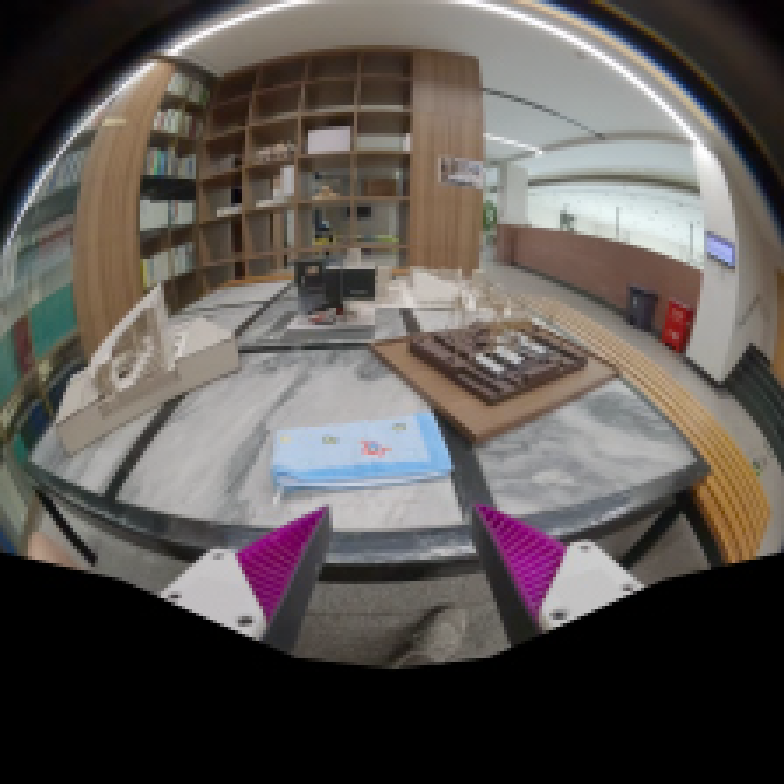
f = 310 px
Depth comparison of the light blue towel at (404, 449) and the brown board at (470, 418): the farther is the brown board.
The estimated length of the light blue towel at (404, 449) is 244 millimeters.
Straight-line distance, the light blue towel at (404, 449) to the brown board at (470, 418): 153 millimeters.
